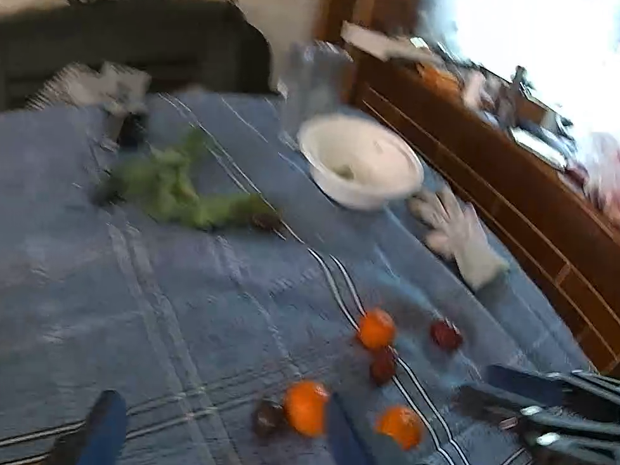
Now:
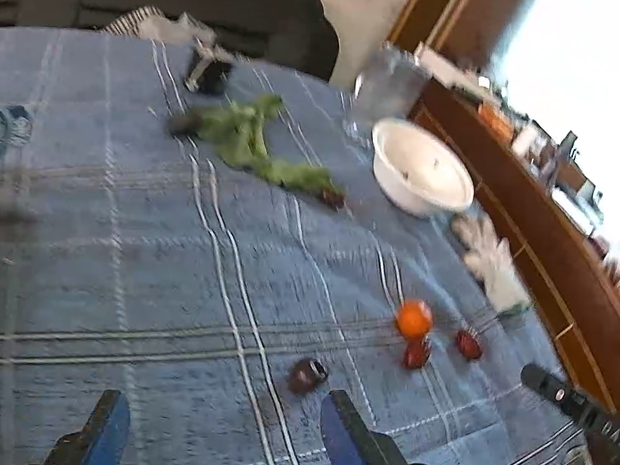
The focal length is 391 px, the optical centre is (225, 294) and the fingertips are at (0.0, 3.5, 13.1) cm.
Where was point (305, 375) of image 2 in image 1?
[267, 419]
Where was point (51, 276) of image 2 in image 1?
[2, 384]
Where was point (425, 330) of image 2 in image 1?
[390, 338]
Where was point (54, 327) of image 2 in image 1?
[12, 431]
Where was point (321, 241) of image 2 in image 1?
[262, 274]
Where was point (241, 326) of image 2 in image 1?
[187, 390]
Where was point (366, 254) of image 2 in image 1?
[310, 275]
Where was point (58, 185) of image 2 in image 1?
out of view
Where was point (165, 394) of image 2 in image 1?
out of view
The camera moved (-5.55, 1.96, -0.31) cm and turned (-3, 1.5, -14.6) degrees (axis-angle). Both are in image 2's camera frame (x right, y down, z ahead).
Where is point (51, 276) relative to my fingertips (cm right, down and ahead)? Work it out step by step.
Match in image 1: (2, 384)
Lens distortion: too large to triangulate
Depth by eye ~ 22.9 cm
Right of the camera ~ -11.0 cm
Down from the camera ~ -1.1 cm
From the fingertips = (right, down, depth) - fingertips = (-11.0, -1.1, 22.9) - (0.0, 3.5, 13.1) = (-11.0, -4.6, 9.8) cm
Would the fingertips close on that exact spot? no
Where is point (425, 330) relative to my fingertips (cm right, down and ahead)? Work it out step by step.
Match in image 1: (390, 338)
Lens distortion: too large to triangulate
Depth by eye ~ 28.7 cm
Right of the camera ~ 16.2 cm
Down from the camera ~ 2.9 cm
From the fingertips = (right, down, depth) - fingertips = (16.2, 2.9, 28.7) - (0.0, 3.5, 13.1) = (16.2, -0.6, 15.6) cm
Would the fingertips close on that exact spot? no
